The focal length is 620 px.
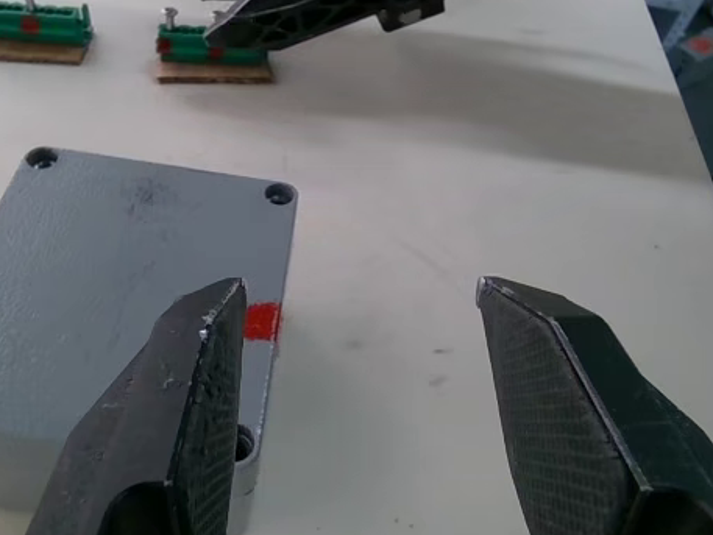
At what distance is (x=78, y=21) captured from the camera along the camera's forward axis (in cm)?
24.8

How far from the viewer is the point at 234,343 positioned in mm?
87

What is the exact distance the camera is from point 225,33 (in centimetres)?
24.3

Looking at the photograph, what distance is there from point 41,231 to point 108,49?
160 mm

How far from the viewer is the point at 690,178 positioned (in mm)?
287

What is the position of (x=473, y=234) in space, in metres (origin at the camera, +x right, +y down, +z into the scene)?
(0.044, -0.013, 0.238)

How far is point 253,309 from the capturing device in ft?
0.446

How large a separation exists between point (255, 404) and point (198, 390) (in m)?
0.058

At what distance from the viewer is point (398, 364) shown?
0.643 ft

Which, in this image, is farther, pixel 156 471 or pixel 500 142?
pixel 500 142

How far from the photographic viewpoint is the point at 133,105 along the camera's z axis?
9.74 inches

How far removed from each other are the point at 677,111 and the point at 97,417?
0.329m

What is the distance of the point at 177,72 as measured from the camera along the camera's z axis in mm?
258

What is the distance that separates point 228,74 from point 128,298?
6.23 inches

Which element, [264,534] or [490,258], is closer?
[264,534]

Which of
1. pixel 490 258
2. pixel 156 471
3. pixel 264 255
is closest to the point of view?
pixel 156 471

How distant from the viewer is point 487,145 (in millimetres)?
270

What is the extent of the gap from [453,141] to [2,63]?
197 mm

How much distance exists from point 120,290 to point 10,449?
3.8cm

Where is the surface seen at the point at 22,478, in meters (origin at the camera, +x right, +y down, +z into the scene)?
(-0.073, 0.046, 0.130)

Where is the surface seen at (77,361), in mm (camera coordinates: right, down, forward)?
(-57, 19, 122)

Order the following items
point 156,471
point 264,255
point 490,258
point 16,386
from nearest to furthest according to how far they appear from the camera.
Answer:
point 156,471, point 16,386, point 264,255, point 490,258
